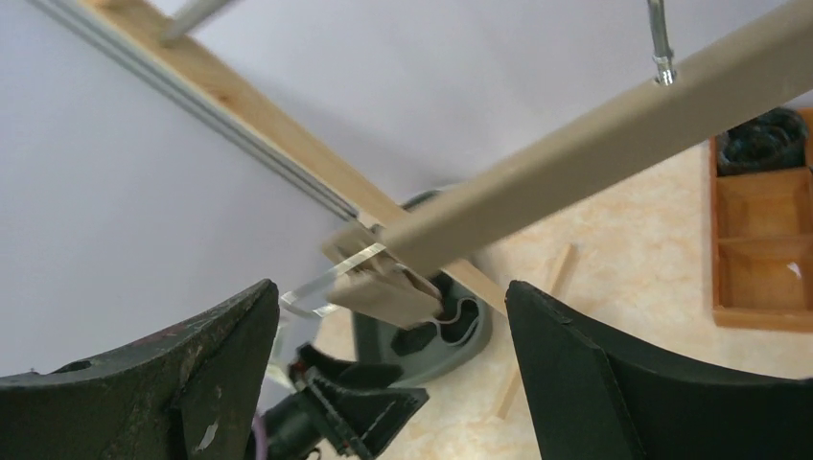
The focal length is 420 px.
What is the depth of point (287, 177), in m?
0.946
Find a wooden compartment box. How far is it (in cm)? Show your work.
Pixel: (763, 200)
Opposite edges: (761, 172), (761, 328)
Size in pixels = 328 - 172 = 156 px
Physical size ≈ 18.0 cm
Distance = focal length * physical size / size in pixels = 420 * 18.0 / 156 = 48.5 cm
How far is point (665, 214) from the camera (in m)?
0.573
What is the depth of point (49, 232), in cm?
62.5
